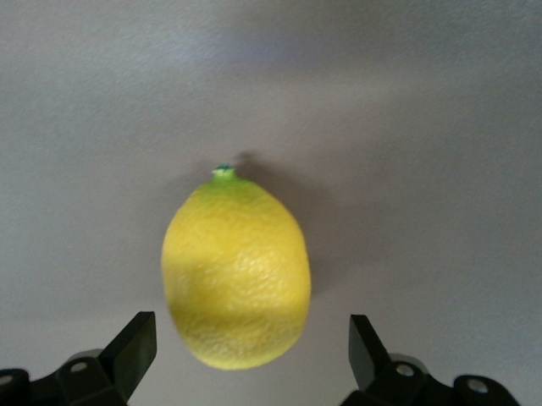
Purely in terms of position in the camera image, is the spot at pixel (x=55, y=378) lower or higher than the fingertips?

In the camera image, the spot at pixel (x=55, y=378) appears lower than the fingertips.

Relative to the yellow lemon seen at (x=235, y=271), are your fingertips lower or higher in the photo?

In the photo, the fingertips appear lower than the yellow lemon seen at (x=235, y=271).

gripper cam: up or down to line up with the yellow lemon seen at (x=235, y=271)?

Up, in the camera frame.

